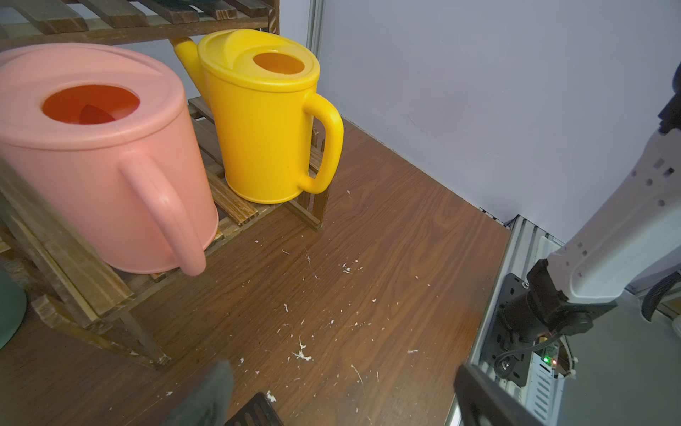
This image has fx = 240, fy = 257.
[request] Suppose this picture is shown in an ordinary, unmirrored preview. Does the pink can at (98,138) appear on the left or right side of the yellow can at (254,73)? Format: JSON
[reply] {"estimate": "left"}
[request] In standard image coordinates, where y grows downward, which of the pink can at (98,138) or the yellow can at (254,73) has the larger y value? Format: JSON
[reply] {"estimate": "the pink can"}
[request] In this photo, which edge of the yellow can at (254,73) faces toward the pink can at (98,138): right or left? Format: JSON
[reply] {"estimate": "left"}
